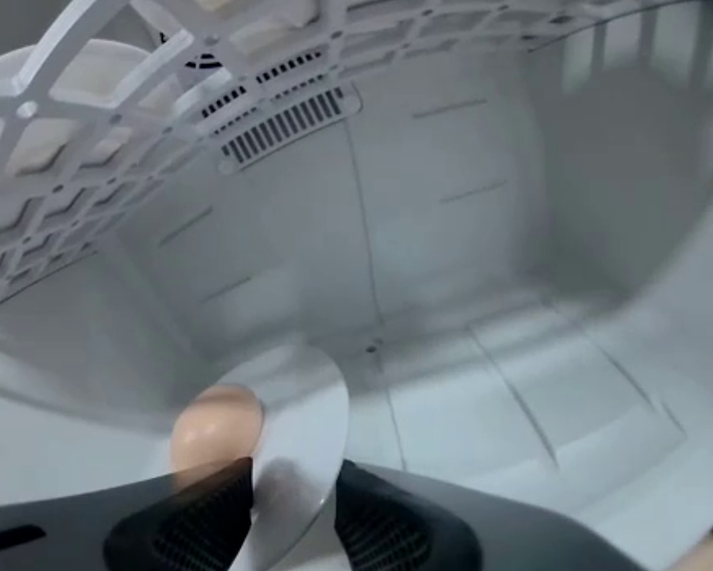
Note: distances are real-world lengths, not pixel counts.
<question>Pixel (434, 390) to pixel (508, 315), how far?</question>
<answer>Approx. 7.8 centimetres.</answer>
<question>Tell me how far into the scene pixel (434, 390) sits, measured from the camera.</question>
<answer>Approx. 13.1 centimetres.</answer>
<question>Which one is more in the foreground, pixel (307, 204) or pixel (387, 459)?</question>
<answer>Pixel (387, 459).</answer>
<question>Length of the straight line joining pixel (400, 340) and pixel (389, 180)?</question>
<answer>Approx. 10.9 centimetres.</answer>
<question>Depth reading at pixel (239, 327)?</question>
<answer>Approx. 19.8 centimetres.</answer>
